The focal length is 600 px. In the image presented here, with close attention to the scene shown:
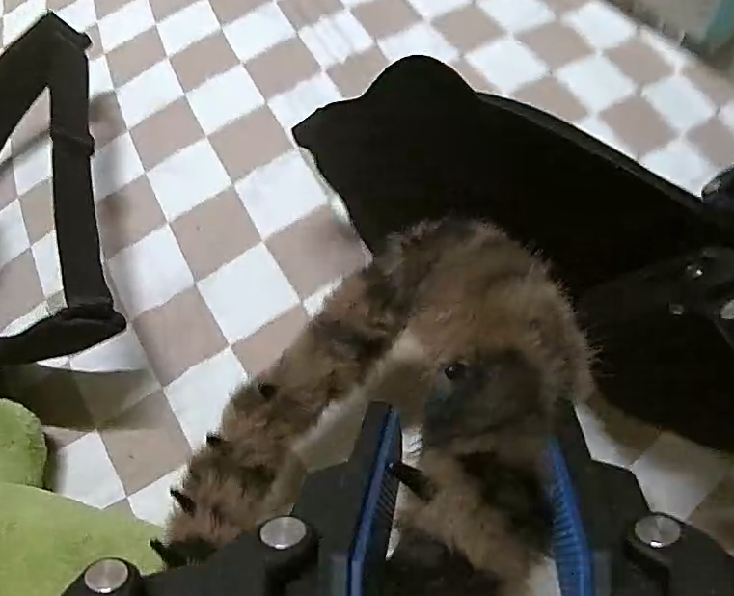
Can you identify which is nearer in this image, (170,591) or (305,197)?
(170,591)

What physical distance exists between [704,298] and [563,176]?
6.6cm

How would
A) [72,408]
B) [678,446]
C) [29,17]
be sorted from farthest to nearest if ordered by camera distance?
[29,17], [72,408], [678,446]

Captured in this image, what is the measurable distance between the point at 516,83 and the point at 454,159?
15.0 centimetres

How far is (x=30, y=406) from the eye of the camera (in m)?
0.26

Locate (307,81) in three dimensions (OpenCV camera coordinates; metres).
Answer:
(-0.037, -0.123, 0.325)

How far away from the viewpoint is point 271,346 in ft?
0.89

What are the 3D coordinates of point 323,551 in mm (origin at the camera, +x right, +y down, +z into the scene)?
(-7, 36, 79)

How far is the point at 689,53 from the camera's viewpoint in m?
0.33

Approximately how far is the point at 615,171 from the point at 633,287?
0.124ft

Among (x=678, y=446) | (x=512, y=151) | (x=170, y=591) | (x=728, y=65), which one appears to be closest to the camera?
(x=170, y=591)

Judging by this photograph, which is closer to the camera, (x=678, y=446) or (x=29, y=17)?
(x=678, y=446)

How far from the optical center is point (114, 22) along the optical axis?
0.35 meters

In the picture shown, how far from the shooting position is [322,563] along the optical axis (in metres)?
0.08

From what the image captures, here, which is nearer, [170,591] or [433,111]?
[170,591]

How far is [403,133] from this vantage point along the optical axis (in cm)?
21.1

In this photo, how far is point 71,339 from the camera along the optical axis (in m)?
0.23

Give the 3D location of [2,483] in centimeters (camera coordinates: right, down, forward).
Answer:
(-15.3, 7.6, 20.2)

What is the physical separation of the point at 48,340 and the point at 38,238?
0.336 feet

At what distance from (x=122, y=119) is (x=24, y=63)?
0.07 metres

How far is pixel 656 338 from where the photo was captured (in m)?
0.16

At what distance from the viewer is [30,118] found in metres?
0.33

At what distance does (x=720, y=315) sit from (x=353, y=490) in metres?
0.10
